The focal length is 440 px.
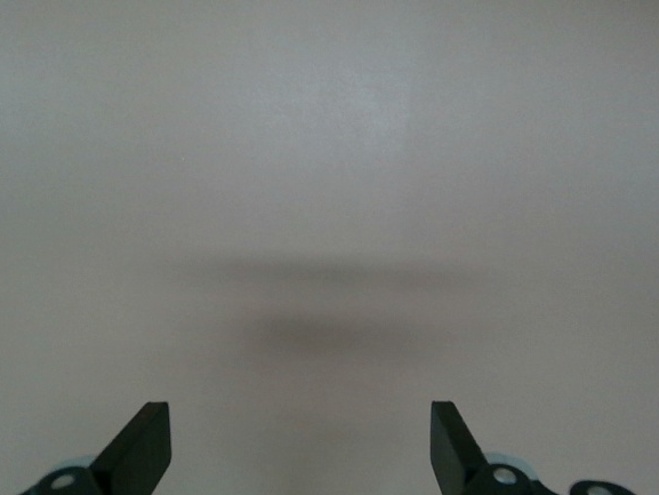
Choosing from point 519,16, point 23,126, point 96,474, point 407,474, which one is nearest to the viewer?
point 96,474

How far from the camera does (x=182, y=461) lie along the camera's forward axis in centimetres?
61.1

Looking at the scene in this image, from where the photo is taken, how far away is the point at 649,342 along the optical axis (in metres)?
0.561

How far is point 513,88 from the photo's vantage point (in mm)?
516

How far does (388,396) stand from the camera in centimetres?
58.5

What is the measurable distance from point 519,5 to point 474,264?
30.6 centimetres

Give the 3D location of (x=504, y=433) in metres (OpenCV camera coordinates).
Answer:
(0.232, 0.247, 0.588)

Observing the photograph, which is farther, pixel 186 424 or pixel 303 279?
pixel 186 424

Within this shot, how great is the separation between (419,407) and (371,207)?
0.272 metres

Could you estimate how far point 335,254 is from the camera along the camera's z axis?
1.825 feet

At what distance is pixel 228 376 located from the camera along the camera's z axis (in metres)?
0.589

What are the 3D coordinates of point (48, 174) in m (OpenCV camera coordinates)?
(-0.354, -0.092, 0.552)

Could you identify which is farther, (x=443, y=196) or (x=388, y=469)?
(x=388, y=469)

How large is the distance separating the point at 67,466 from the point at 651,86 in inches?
25.33

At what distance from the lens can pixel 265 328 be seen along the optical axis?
576 millimetres

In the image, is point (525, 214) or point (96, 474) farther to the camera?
point (525, 214)

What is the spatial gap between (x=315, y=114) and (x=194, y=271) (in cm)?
24.8

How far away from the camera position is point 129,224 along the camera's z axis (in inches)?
22.02

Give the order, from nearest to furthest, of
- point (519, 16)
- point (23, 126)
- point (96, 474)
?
point (96, 474), point (519, 16), point (23, 126)

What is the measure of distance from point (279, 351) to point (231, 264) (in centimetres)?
13.0

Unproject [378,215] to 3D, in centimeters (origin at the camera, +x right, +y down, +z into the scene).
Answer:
(6.0, -4.0, 54.7)

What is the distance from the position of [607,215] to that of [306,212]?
368 mm

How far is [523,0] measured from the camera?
500 mm
